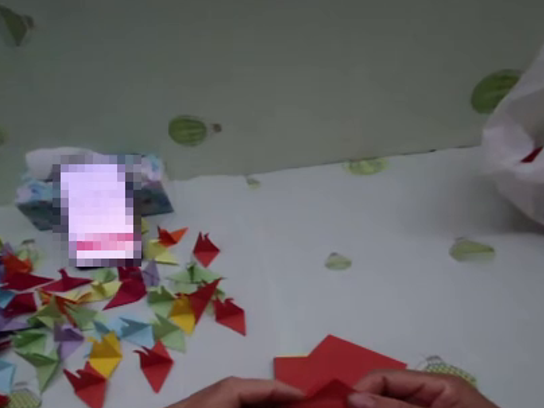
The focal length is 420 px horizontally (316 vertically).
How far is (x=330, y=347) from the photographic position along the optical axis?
1.053 feet

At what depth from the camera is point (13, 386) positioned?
0.308 metres

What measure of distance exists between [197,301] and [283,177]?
30.4cm

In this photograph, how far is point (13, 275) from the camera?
443mm

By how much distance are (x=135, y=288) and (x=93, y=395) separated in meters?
0.149

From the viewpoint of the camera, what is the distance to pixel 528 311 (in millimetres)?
352

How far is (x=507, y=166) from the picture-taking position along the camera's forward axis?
39.6 cm

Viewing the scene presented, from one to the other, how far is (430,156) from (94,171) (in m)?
0.480

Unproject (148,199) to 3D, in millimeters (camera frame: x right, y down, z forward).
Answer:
(-151, -5, 533)

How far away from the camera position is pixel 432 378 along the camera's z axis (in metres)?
0.227

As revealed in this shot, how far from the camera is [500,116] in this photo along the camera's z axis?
1.337 feet

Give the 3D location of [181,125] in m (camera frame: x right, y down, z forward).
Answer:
(-0.113, -0.121, 0.582)

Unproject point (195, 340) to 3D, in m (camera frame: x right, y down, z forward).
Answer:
(-0.067, 0.155, 0.341)

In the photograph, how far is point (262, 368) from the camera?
11.99 inches

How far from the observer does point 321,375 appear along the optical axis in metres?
0.290
